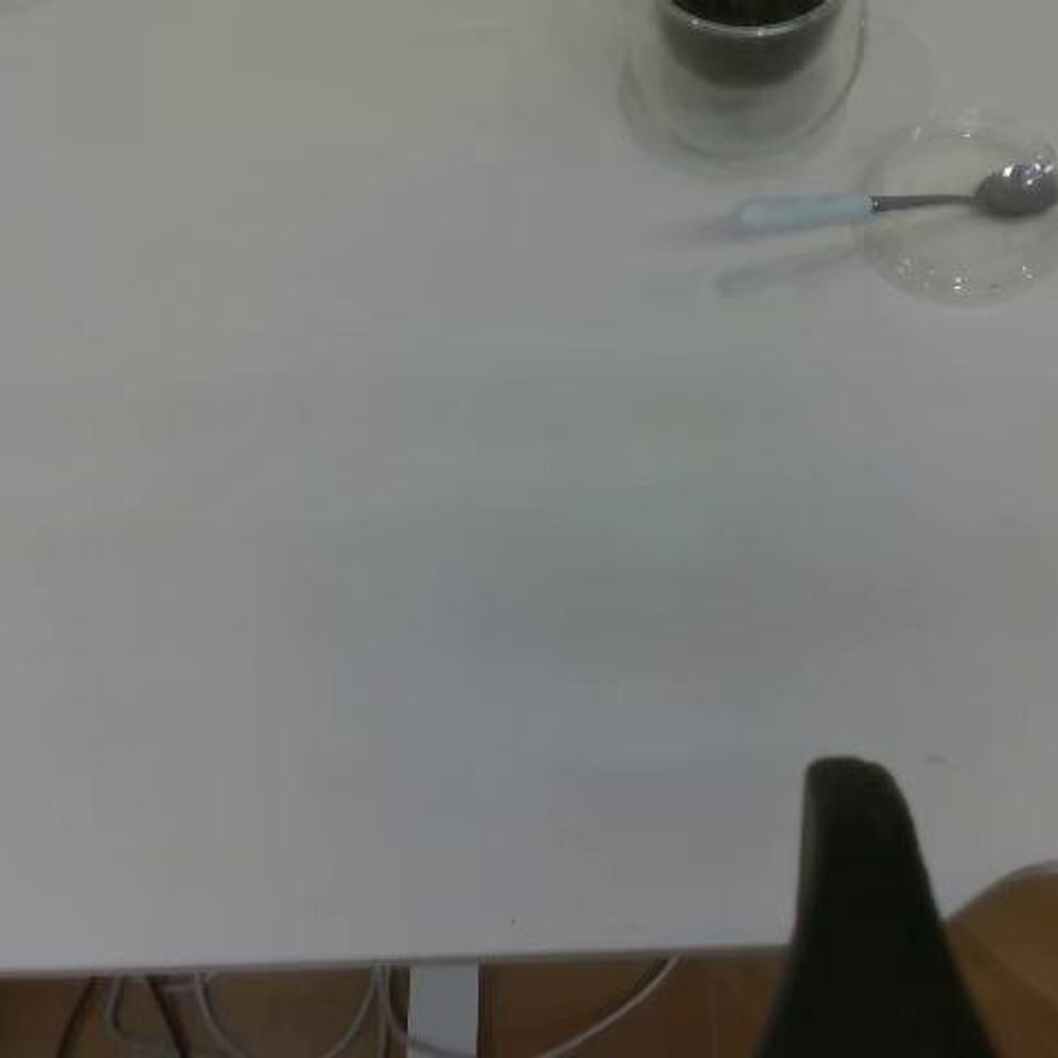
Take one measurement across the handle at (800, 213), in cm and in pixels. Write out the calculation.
Actual span ≈ 5.8 cm
Edges: (734, 216), (873, 210)
Apparent span = √((873 - 734)² + (216 - 210)²) = 139 px
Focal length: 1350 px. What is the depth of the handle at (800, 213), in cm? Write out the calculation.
Depth = focal length × actual span / apparent span = 1350 × 5.8 / 139 = 56.3 cm
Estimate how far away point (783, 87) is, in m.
0.559
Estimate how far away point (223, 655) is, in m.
0.501
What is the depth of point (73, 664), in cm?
50.3
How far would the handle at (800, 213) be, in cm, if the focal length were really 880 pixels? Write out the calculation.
Depth = focal length × actual span / apparent span = 880 × 5.8 / 139 = 36.7 cm
